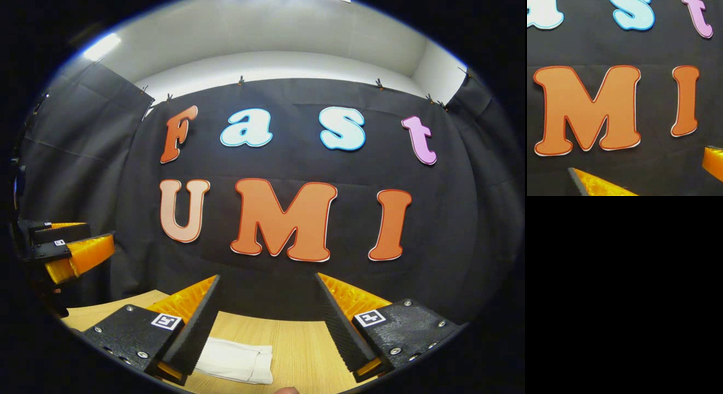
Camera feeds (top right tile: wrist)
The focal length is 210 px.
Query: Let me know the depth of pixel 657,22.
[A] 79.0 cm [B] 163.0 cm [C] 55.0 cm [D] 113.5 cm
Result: A
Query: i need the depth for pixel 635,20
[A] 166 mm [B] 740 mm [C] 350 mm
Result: B
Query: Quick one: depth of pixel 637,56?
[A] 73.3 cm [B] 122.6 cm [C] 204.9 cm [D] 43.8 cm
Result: A
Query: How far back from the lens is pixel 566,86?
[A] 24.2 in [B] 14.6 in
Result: A
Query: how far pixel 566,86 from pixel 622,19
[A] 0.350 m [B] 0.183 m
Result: A
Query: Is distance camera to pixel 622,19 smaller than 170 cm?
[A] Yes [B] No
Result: A
